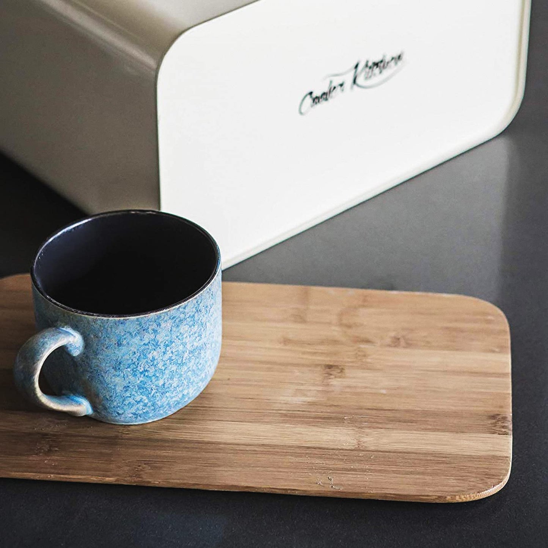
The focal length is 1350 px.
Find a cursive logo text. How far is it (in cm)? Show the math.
Pixel: (353, 80)
Endpoints: (299, 105), (402, 58)
Apparent size = √((402 − 299)² + (105 − 58)²) = 113 px
Physical size ≈ 6.7 cm
Depth = focal length × physical size ÷ apparent size = 1350 × 6.7 ÷ 113 = 80.0 cm
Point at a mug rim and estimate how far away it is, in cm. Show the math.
Pixel: (117, 214)
Endpoints: (30, 271), (219, 256)
Apparent size = √((219 − 30)² + (271 − 256)²) = 190 px
Physical size ≈ 9.1 cm
Depth = focal length × physical size ÷ apparent size = 1350 × 9.1 ÷ 190 = 64.7 cm
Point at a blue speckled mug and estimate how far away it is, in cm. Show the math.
Pixel: (124, 316)
Endpoints: (71, 413), (176, 216)
Apparent size = √((176 − 71)² + (413 − 216)²) = 223 px
Physical size ≈ 10.6 cm
Depth = focal length × physical size ÷ apparent size = 1350 × 10.6 ÷ 223 = 64.2 cm
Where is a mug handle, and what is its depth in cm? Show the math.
Pixel: (35, 364)
Endpoints: (40, 331), (57, 410)
Apparent size = √((57 − 40)² + (410 − 331)²) = 81 px
Physical size ≈ 3.6 cm
Depth = focal length × physical size ÷ apparent size = 1350 × 3.6 ÷ 81 = 60.0 cm
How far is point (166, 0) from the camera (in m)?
0.69
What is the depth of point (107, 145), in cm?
74.3
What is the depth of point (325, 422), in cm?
65.8
